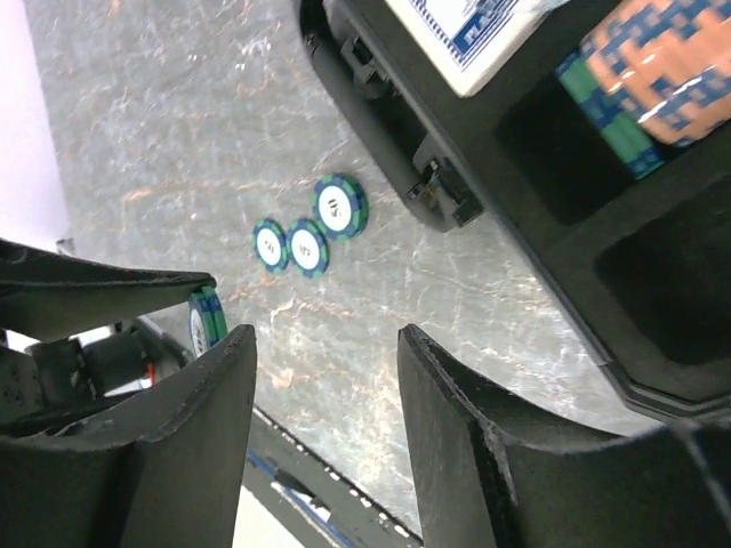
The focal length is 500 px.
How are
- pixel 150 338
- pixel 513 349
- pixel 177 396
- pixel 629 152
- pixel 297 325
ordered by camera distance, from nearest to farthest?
pixel 177 396
pixel 629 152
pixel 513 349
pixel 297 325
pixel 150 338

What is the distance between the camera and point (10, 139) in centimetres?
66.4

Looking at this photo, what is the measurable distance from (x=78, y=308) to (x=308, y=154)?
17.3 cm

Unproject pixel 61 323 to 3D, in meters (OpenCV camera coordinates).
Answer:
(-0.116, 0.019, 0.180)

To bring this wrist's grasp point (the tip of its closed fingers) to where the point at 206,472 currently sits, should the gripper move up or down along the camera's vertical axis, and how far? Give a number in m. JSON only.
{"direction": "down", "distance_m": 0.018}

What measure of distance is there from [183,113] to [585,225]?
341 millimetres

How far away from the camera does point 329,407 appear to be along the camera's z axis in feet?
1.202

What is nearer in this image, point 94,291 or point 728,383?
point 728,383

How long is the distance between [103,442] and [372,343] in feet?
0.851

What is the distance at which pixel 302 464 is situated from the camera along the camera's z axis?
0.417 metres

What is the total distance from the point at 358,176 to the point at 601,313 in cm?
16.3

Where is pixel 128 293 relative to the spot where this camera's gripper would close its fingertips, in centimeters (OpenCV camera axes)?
(-7.6, -1.0, 2.9)

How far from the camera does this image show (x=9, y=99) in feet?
2.122

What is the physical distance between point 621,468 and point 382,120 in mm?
212

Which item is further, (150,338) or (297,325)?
(150,338)

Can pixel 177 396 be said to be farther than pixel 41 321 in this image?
No

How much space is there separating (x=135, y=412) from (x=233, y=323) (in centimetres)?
36.3

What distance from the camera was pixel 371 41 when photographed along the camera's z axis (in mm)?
185

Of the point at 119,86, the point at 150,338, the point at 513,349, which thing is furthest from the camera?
the point at 150,338

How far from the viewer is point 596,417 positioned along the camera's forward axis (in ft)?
0.746

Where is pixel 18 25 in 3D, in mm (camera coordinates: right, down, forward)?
(-465, -334, 626)

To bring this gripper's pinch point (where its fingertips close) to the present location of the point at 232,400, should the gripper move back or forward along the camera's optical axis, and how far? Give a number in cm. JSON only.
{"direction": "back", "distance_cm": 4.2}

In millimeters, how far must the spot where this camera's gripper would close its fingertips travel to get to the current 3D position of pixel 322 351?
208

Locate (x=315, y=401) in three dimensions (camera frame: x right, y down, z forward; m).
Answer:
(-0.039, 0.098, 0.377)

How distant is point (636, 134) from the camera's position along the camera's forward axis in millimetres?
127

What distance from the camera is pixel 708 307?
0.526ft

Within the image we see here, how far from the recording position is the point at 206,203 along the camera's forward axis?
0.407m
